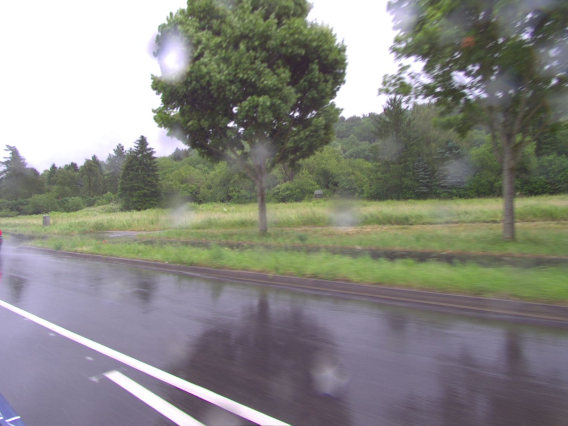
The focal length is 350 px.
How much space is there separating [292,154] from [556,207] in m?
14.9

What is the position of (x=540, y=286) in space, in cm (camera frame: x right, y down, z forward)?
(381, 107, 551)

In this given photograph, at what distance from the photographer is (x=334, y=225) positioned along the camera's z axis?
878 inches

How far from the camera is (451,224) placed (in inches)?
726

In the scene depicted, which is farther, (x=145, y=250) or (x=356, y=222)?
(x=356, y=222)

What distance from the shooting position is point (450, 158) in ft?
177

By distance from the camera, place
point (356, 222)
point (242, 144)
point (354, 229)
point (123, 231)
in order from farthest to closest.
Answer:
point (123, 231) → point (356, 222) → point (354, 229) → point (242, 144)

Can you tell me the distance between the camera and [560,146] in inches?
2020

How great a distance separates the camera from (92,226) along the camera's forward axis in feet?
83.2

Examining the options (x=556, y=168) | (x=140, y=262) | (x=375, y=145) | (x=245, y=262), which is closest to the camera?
(x=245, y=262)

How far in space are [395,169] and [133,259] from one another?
50446 millimetres

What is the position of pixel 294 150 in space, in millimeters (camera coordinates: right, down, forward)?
(533, -3102, 18107)

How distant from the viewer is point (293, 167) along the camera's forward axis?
18.4m

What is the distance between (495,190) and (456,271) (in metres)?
53.2

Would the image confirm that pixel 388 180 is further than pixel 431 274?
Yes

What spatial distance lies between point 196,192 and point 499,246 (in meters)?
69.1

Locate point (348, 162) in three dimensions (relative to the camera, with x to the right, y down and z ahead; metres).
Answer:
(13.56, -10.32, 75.36)

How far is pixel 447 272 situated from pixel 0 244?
15496mm

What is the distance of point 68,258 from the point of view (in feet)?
43.0

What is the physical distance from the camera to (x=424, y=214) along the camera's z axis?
2190cm

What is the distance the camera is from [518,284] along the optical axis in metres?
5.56

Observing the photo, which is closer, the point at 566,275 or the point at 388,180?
the point at 566,275

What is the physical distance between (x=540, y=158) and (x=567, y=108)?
5629 centimetres
